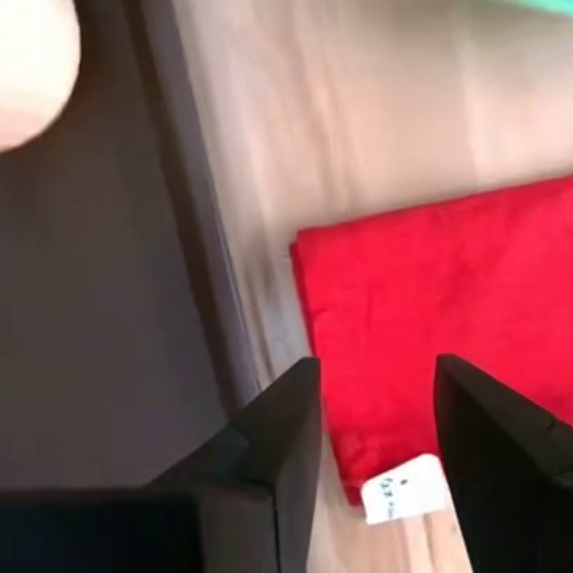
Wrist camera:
Is the folded red napkin near column 572, row 287 left or right of the robot hand?
Right.

Distance the end effector must still advance to come level with the folded red napkin near column 572, row 287?
Roughly 10.5 cm.

